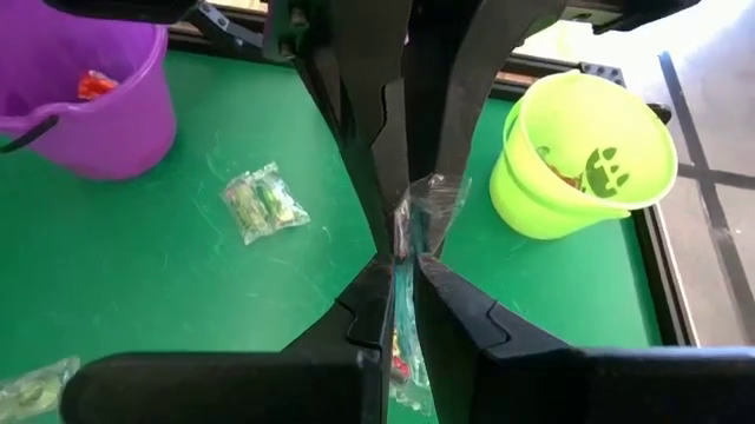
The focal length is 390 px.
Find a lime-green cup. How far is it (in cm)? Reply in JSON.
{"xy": [585, 133], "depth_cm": 41.6}
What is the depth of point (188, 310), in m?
0.338
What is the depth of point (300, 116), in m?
0.449
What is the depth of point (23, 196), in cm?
36.4
